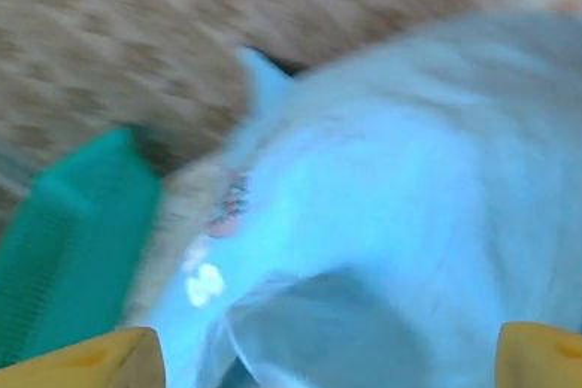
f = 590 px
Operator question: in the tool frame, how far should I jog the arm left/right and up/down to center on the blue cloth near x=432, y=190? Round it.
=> right by 0.05 m; down by 0.08 m
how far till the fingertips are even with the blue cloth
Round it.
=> about 0.18 m
